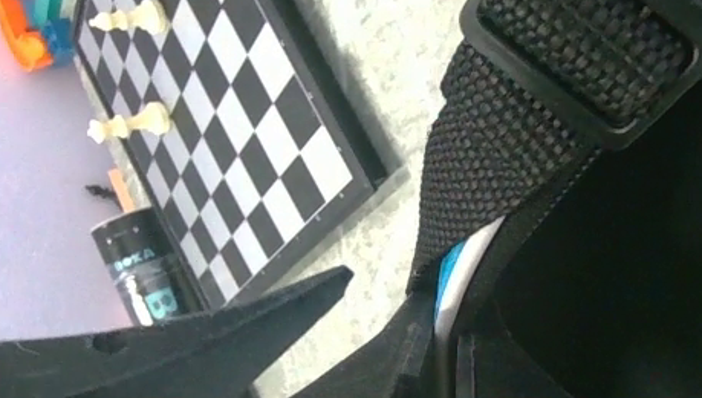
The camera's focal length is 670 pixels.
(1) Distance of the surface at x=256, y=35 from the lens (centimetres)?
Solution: Looks like 42.0 cm.
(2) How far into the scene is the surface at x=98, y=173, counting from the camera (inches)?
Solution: The camera is 32.0 in from the surface at x=98, y=173.
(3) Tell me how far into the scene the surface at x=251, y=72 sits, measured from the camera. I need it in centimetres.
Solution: Roughly 43.8 cm from the viewpoint.
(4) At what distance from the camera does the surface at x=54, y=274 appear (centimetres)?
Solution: I'd estimate 76.6 cm.
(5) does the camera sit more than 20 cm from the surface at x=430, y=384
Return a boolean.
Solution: False
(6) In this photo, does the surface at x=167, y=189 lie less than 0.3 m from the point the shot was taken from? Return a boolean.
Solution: False
